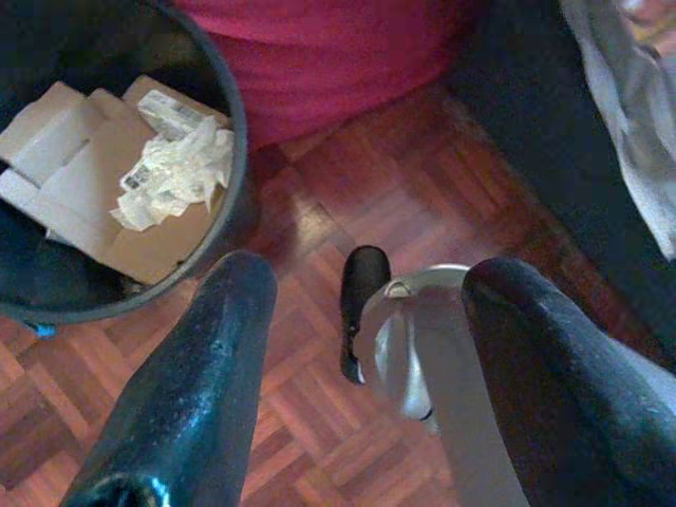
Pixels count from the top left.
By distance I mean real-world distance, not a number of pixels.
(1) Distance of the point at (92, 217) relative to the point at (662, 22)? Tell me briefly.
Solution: My estimate is 54.0 centimeters.
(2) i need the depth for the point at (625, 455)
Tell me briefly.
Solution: Estimated at 5.4 centimeters.
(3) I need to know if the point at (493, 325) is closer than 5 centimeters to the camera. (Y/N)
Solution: N.
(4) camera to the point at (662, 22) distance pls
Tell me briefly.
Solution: Around 31.2 centimeters.
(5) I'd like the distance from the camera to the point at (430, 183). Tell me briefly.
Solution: I'd estimate 63.5 centimeters.
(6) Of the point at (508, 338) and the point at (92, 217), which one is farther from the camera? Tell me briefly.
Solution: The point at (92, 217).
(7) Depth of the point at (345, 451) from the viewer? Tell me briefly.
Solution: It's roughly 62.3 centimeters from the lens.
